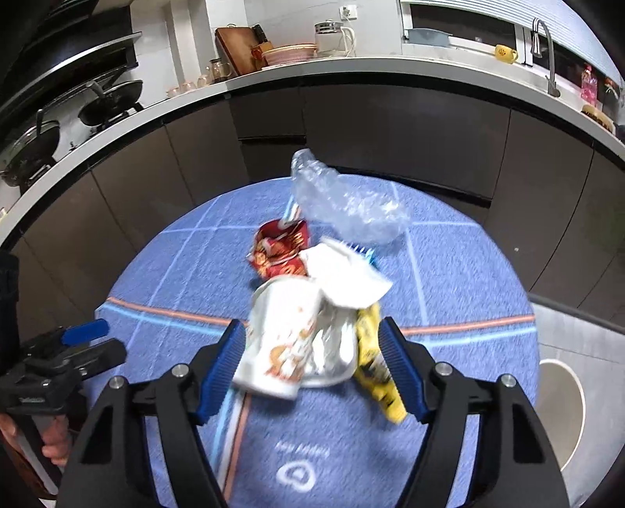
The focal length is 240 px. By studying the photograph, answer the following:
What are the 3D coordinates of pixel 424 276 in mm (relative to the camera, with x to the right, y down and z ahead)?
(117, 17, 235)

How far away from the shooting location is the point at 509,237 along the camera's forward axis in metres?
0.633

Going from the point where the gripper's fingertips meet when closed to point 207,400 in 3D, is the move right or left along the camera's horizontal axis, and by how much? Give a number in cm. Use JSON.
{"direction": "left", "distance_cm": 3.6}

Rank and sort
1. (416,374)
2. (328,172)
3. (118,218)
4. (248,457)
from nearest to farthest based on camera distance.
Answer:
(416,374), (248,457), (328,172), (118,218)

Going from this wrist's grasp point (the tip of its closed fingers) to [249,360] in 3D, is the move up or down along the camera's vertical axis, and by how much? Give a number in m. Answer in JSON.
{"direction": "down", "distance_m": 0.028}

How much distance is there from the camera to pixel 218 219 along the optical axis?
0.363 m

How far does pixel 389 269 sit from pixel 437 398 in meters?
0.195

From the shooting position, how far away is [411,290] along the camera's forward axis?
0.738 feet

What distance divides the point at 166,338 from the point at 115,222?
2.093 feet

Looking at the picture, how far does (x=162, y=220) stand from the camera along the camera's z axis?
749mm

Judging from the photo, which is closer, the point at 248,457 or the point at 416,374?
the point at 416,374

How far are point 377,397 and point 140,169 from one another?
869 mm

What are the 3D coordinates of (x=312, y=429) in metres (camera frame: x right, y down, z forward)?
(-0.001, 0.125, 0.147)

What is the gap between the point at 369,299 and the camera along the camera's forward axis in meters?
0.166

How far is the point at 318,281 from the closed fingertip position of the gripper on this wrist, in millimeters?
51

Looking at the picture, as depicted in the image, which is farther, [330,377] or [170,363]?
[170,363]

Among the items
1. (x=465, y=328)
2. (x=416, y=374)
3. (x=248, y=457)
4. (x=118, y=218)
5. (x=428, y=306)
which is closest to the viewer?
(x=416, y=374)

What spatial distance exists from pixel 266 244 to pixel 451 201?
695 mm

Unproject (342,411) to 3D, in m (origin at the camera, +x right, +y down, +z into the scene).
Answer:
(0.022, 0.114, 0.155)

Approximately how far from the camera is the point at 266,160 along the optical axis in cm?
95.9

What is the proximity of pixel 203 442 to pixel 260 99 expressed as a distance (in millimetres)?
988

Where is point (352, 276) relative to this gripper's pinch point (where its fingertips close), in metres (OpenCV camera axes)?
(0.028, -0.024, 0.048)

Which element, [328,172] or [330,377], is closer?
[330,377]

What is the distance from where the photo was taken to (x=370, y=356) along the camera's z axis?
5.73 inches

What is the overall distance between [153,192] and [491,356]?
0.942 metres

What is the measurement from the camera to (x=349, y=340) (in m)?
0.157

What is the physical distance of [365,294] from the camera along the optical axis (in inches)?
6.58
